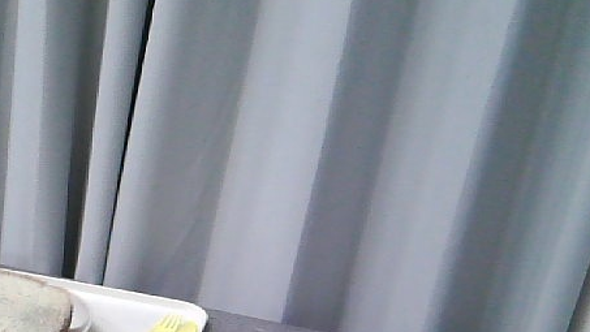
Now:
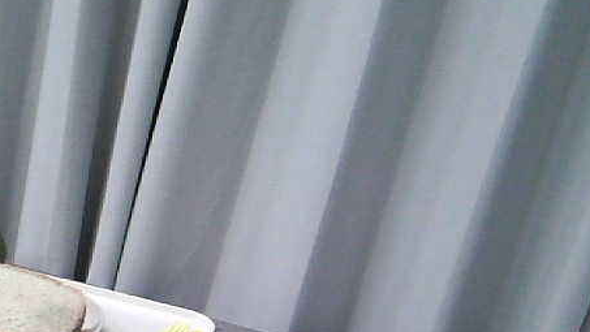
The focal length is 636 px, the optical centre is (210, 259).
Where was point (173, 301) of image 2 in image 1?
[164, 293]
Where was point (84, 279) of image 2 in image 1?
[72, 275]
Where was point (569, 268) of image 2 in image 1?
[564, 235]
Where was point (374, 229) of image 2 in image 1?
[363, 207]
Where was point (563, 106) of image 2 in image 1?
[549, 68]
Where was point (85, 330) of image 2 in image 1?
[73, 329]
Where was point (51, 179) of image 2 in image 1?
[30, 176]
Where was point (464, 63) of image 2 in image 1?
[445, 30]
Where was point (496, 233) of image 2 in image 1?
[488, 204]
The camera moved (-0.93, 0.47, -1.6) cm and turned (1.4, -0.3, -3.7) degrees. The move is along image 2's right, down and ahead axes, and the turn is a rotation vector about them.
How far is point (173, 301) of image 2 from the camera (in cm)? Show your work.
Same point in image 1: (164, 293)
Lens distortion: small
Without the rotation = (164, 293) rotated by (-1.4, 0.3, 3.7) degrees = (165, 306)
Disparity in x = 165 − 173 = -8 px, too small to triangulate
Depth ≈ 82.4 cm
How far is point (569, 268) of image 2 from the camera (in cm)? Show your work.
Same point in image 1: (564, 235)
Lens distortion: small
Without the rotation = (564, 235) rotated by (-1.4, 0.3, 3.7) degrees = (569, 274)
Disparity in y = 274 − 268 = 6 px, too small to triangulate
Depth ≈ 67.5 cm
